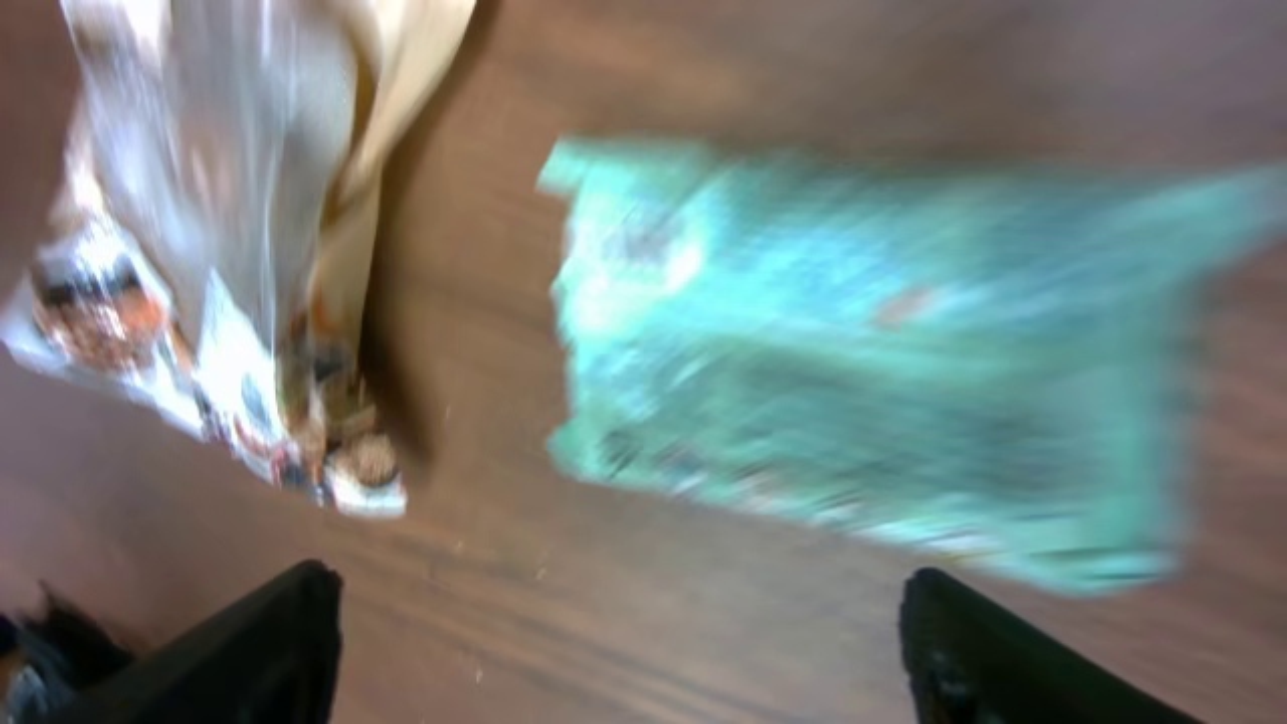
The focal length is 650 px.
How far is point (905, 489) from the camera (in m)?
0.151
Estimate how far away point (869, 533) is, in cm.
15.9
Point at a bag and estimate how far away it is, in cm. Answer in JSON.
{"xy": [186, 304], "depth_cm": 20.0}
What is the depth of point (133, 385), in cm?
22.3
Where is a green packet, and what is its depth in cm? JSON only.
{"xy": [877, 342], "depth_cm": 14.4}
